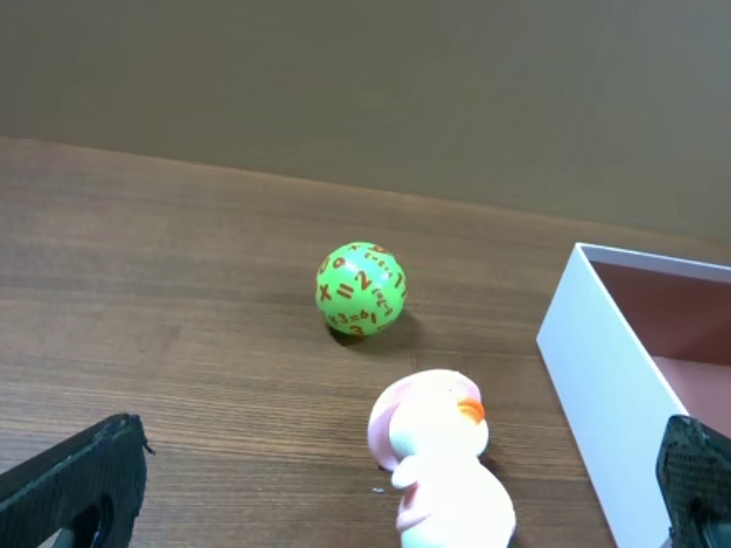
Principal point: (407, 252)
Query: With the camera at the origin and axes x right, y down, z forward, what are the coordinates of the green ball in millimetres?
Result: [-29, 20, 352]
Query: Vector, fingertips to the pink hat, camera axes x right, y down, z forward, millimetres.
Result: [14, 36, 198]
